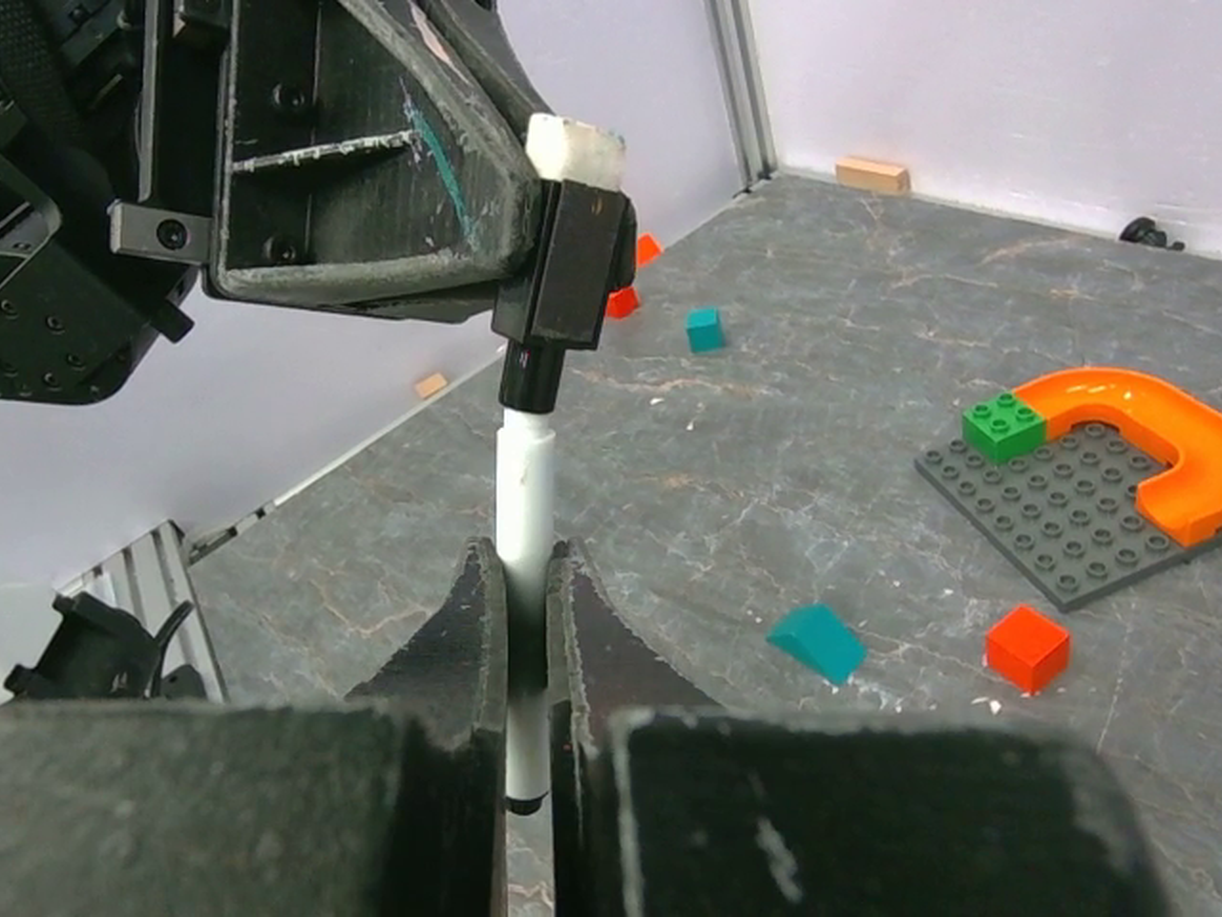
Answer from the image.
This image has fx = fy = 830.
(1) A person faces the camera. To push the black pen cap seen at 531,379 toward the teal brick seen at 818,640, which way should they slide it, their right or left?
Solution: left
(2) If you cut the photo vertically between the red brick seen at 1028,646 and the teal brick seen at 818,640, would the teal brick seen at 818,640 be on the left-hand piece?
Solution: yes
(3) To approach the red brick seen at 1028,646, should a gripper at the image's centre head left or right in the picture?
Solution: right
